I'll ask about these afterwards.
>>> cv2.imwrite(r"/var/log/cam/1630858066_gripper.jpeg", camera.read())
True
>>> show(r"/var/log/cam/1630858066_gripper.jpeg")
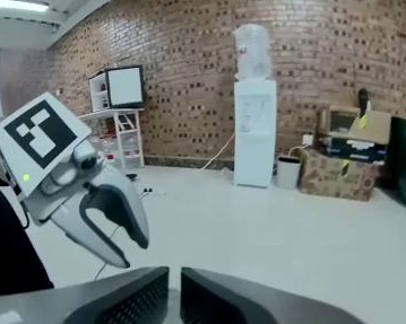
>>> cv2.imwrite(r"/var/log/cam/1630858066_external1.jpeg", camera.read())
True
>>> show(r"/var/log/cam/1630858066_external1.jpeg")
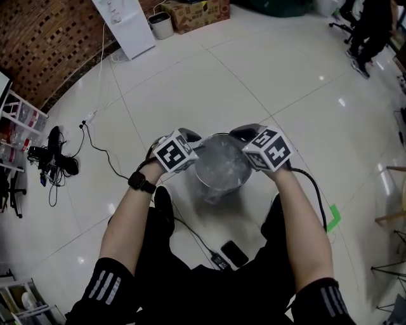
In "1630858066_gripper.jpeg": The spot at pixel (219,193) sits 131.0 centimeters from the camera.
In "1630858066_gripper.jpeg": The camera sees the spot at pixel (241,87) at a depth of 124.5 centimeters.
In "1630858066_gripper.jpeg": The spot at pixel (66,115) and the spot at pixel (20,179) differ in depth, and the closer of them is the spot at pixel (20,179).
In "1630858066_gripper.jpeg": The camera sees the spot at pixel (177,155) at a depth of 206.8 centimeters.
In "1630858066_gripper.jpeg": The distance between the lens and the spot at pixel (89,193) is 17.5 centimeters.
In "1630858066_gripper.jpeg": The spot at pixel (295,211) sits 102.7 centimeters from the camera.
